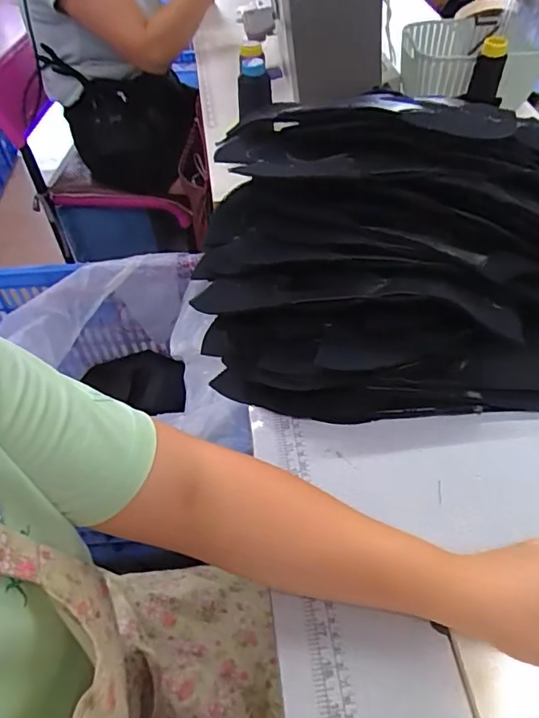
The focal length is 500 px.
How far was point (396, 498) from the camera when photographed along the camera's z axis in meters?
0.438

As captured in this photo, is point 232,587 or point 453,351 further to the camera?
point 232,587

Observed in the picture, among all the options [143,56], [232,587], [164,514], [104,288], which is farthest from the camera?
[143,56]

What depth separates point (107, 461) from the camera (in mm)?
319

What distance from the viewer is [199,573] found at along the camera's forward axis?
0.600 m

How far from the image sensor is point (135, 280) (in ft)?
2.793

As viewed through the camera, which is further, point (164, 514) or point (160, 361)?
point (160, 361)

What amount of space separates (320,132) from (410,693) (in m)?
0.474

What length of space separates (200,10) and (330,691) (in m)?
1.115

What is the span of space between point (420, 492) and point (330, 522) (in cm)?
11.3

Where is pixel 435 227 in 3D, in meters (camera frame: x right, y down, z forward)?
(0.156, -0.123, 0.474)

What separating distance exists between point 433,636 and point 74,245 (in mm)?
1196

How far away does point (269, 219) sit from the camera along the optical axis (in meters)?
0.494

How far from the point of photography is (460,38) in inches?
34.51

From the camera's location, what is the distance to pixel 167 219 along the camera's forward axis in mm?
1194

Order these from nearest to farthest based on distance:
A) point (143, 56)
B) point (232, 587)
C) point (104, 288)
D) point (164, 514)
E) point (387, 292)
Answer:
point (164, 514), point (387, 292), point (232, 587), point (104, 288), point (143, 56)

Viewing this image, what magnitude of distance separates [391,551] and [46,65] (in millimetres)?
1076

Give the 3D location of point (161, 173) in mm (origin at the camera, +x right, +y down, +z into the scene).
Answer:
(-236, -406, 1102)

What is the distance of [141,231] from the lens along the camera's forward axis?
1231mm

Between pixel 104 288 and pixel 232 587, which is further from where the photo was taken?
pixel 104 288

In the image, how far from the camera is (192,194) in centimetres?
85.5

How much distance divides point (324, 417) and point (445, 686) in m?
0.229

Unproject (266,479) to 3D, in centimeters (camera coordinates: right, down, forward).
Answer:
(-0.2, 9.0, 37.6)
